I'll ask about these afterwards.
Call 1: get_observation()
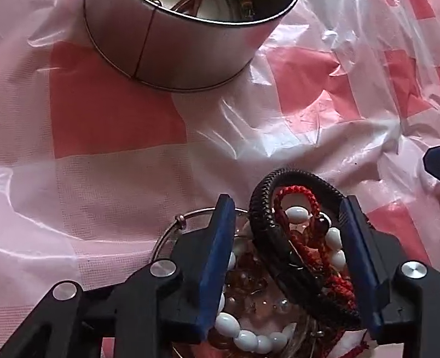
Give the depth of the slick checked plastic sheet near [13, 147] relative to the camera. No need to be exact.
Depth: 114 millimeters.
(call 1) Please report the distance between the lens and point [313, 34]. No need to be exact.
193 millimeters, roughly.
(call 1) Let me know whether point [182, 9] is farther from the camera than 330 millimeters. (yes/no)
No
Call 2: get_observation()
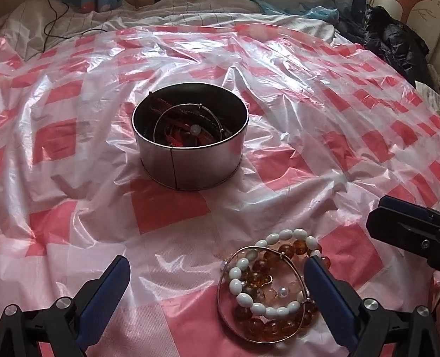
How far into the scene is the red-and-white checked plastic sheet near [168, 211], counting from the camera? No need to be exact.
Roughly 160 millimeters.
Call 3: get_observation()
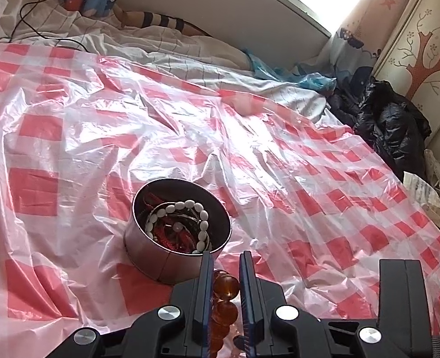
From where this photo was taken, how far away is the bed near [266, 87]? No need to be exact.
Somewhere near 913 millimeters.
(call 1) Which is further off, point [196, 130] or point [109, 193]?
Point [196, 130] lies farther out.
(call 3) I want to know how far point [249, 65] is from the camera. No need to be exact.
About 1097 millimeters from the camera.
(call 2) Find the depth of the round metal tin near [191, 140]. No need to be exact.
Maybe 197 millimeters.
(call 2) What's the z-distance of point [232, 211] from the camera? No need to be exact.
It's 162 millimeters away.
